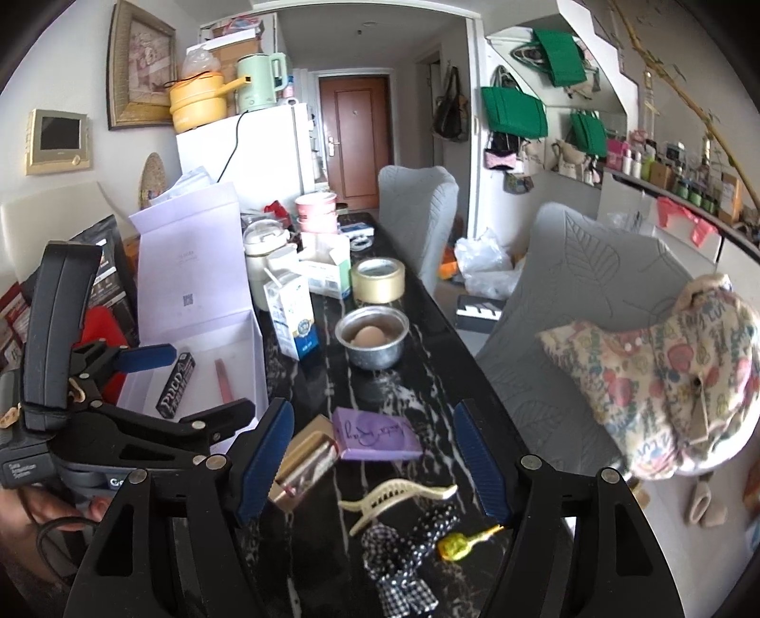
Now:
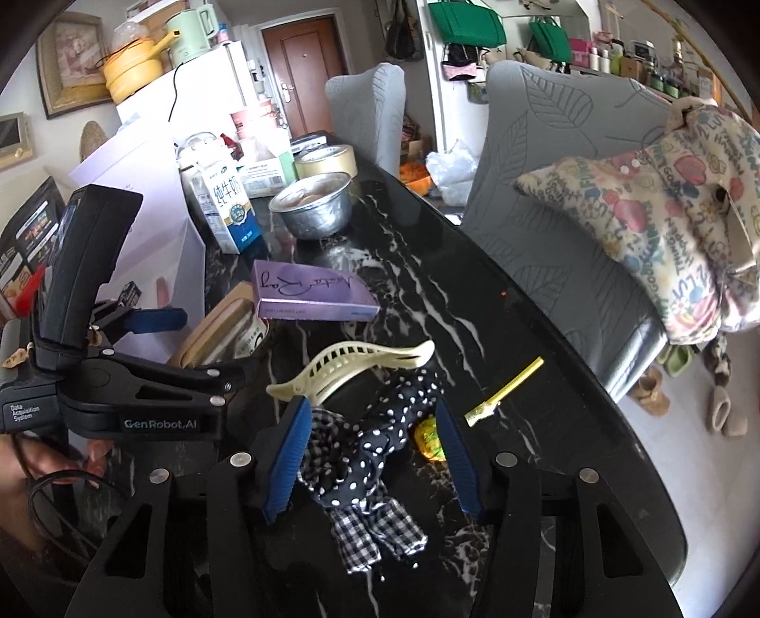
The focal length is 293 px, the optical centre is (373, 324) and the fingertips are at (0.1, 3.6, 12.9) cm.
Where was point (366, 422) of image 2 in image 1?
[414, 539]
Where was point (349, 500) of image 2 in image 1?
[398, 580]
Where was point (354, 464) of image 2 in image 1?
[407, 563]
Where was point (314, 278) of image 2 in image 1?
[380, 427]
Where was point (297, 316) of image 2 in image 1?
[367, 458]
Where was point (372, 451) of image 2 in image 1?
[417, 556]
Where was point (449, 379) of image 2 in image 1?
[462, 509]
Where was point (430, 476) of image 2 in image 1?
[442, 567]
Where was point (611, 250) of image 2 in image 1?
[598, 417]
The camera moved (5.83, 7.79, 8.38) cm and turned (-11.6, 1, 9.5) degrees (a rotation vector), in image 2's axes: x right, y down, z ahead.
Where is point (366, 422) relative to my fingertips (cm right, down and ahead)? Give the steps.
Match in image 1: (414, 539)
Lens distortion: too large to triangulate
Depth ≈ 13.7 cm
Right of the camera = (x - centre x) × depth / focal length = (366 - 373) × 13.7 / 293 = -0.3 cm
Down from the camera = (y - centre y) × depth / focal length = (422 - 324) × 13.7 / 293 = 4.6 cm
Offset = (right, down, depth) - fingertips = (-0.3, 4.6, 13.7) - (0.1, 3.6, 12.9) = (-0.4, 1.0, 0.8) cm
Between the fingers? maybe
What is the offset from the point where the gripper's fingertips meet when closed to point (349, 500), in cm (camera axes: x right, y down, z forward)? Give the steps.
Match in image 1: (398, 580)
Lens distortion: too large to triangulate
Depth ≈ 11.7 cm
Right of the camera ≈ -1.1 cm
Down from the camera ≈ 8.1 cm
Offset = (right, down, depth) - fingertips = (-1.1, 8.1, 11.7) - (0.1, 3.6, 12.9) = (-1.2, 4.5, -1.2) cm
Between the fingers? no
